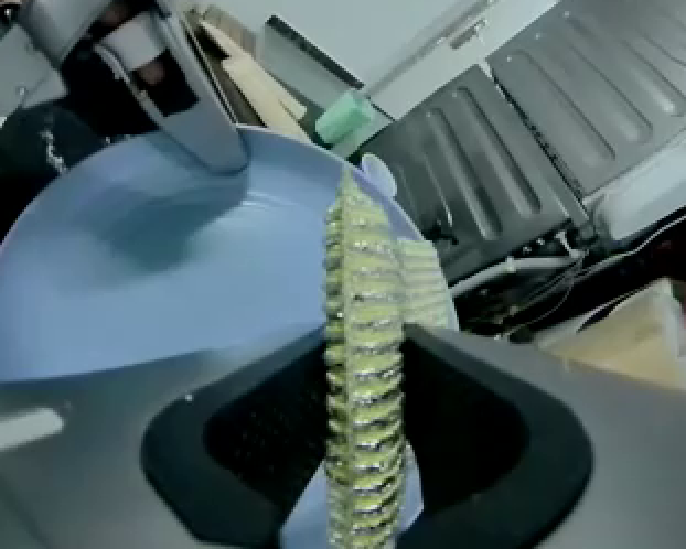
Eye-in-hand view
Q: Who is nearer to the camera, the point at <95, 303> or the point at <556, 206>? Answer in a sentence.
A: Checking the point at <95, 303> against the point at <556, 206>, the one with less depth is the point at <95, 303>.
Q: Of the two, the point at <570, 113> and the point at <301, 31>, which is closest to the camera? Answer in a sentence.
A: Comparing how far the point at <570, 113> and the point at <301, 31> are from the camera, the nearer is the point at <570, 113>.
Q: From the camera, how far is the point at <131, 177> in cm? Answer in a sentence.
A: From where the picture was taken, the point at <131, 177> is about 17.3 cm away.
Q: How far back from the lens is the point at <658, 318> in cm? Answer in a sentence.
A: From the viewpoint of this photo, the point at <658, 318> is 29.8 cm away.
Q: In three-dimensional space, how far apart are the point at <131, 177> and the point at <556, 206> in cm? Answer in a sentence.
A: The segment joining the point at <131, 177> and the point at <556, 206> has a length of 67.1 cm.
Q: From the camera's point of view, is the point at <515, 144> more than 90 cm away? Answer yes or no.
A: No.
